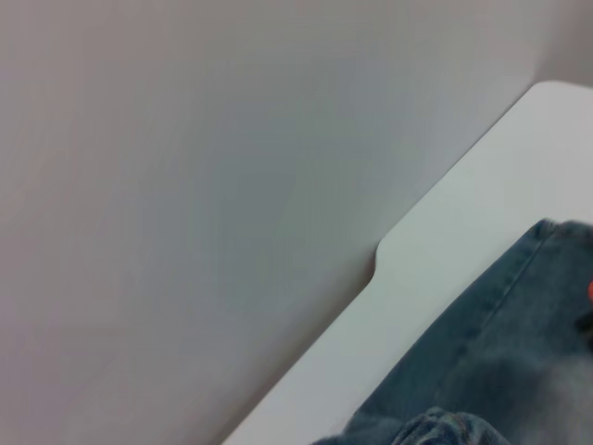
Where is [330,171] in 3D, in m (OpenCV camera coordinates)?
(0.033, -0.044, 0.471)

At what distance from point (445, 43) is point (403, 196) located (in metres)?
0.15

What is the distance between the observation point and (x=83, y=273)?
0.33m

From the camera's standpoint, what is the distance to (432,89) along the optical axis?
553 mm

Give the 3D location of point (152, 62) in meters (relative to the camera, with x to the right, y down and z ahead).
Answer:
(-0.075, -0.088, 0.309)

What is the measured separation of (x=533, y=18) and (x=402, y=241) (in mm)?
334

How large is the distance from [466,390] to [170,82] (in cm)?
32.3

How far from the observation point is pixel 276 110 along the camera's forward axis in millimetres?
393

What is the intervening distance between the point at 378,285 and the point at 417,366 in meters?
0.10

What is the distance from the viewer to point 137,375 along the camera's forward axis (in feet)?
1.30

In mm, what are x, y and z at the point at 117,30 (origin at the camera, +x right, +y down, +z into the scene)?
(-87, -98, 287)

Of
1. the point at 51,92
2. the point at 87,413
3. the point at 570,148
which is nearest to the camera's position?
the point at 51,92

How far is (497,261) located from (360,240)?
13.3 centimetres

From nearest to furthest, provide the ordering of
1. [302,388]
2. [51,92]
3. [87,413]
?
[51,92] → [87,413] → [302,388]

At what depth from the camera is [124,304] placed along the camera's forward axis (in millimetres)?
363

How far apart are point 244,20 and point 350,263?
285 millimetres

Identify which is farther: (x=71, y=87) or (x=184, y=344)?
(x=184, y=344)

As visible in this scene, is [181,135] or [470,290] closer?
[181,135]

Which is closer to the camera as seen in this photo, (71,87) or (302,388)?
(71,87)

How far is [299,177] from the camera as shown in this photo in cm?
44.1

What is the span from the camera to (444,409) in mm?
439

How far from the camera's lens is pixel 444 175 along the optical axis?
66.5cm

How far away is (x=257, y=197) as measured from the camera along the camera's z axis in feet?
1.35
